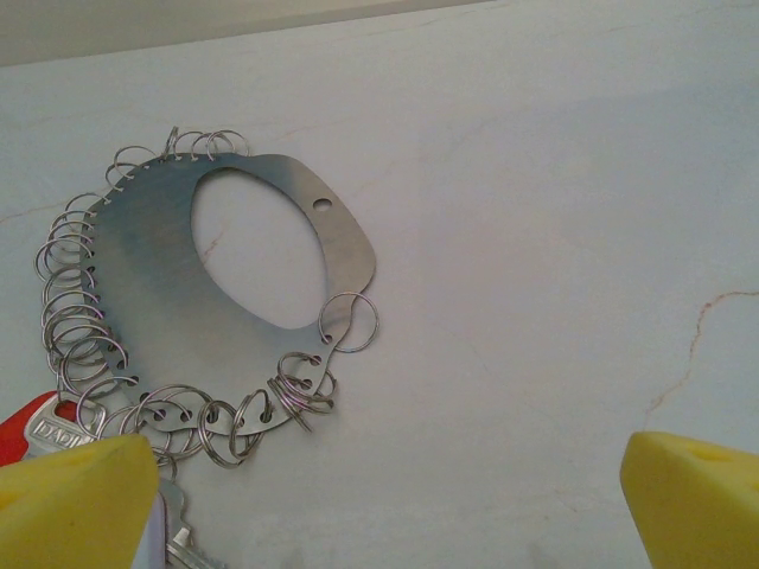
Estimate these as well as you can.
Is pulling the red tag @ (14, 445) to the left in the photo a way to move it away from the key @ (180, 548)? Yes
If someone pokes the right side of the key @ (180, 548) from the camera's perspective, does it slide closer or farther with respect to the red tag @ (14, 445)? Closer
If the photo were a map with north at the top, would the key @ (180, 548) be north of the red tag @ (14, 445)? No
